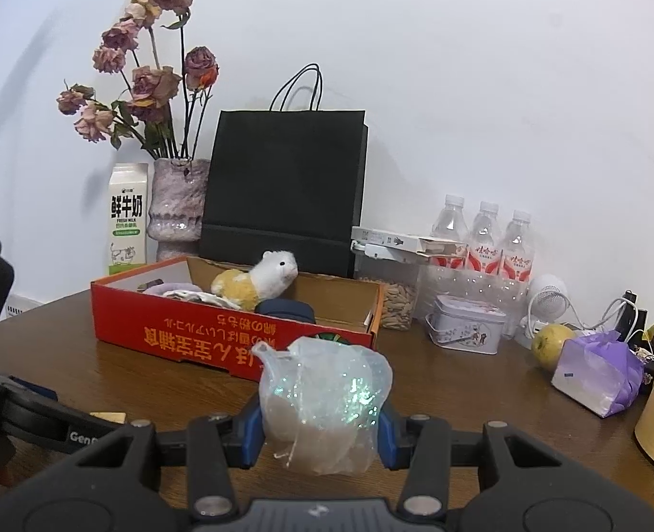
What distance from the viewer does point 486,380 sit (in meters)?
0.39

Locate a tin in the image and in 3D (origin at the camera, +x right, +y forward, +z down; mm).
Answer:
(464, 326), at (200, 484, 83)

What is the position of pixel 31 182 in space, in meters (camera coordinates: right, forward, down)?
(-0.911, 0.810, -0.304)

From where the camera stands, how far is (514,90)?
54.5cm

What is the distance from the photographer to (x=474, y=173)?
587 mm

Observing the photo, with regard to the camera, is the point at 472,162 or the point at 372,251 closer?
the point at 372,251

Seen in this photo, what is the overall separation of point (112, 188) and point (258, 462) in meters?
0.54

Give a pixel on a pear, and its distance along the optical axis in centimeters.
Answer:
(552, 346), 41.9 centimeters

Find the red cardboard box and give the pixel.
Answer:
[233,336]

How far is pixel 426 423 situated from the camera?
9.0cm

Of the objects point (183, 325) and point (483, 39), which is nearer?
point (183, 325)

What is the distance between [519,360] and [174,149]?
27.02 inches

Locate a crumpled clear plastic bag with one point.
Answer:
[325,405]

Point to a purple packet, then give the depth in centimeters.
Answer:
(598, 378), 32.4 centimeters

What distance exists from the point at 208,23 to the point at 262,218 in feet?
1.69

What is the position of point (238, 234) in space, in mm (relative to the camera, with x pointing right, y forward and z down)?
(-143, 567, -52)

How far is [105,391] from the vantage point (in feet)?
0.88

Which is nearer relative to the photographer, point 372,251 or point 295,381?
point 295,381

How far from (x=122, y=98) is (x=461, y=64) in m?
0.75

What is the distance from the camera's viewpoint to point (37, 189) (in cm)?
80.6

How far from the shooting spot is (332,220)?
52.8 cm

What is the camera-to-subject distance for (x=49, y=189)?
2.608 ft
